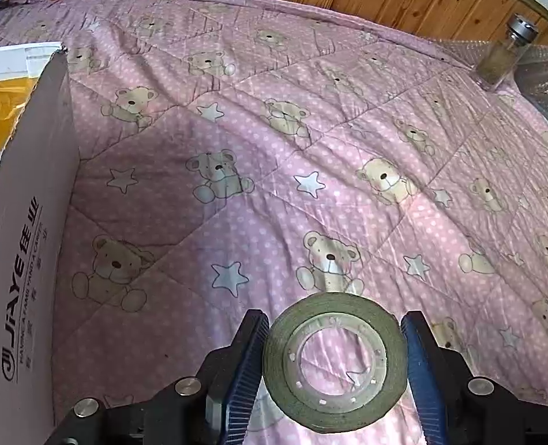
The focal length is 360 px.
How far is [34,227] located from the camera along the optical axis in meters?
0.181

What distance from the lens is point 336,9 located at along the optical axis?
55.8 centimetres

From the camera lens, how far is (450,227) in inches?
12.91

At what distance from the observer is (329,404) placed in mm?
104

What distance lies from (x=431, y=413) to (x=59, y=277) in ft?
0.841

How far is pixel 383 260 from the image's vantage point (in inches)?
12.23

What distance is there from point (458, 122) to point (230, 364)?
0.537 m

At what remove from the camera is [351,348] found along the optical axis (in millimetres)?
253

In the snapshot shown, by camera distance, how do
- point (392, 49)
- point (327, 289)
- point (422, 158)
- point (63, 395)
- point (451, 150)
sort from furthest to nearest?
1. point (392, 49)
2. point (451, 150)
3. point (422, 158)
4. point (327, 289)
5. point (63, 395)

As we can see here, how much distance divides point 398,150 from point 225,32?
0.300m

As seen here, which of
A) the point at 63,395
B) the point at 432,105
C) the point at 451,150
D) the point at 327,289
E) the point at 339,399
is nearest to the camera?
the point at 339,399

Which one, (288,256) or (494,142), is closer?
(288,256)

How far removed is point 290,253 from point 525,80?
2.611ft

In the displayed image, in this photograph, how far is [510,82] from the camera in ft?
2.049

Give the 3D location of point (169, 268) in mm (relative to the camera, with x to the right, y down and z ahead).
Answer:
(-79, 34, 259)

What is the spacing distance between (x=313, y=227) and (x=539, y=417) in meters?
0.257

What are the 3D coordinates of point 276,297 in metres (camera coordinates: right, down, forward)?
(0.001, 0.057, 0.266)

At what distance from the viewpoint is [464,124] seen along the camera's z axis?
495mm

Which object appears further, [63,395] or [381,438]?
[381,438]

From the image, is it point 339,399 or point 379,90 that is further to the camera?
point 379,90

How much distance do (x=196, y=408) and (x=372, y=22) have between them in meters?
0.692

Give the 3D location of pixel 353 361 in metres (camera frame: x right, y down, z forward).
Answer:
(0.057, 0.105, 0.248)

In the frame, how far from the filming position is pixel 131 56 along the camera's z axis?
379mm
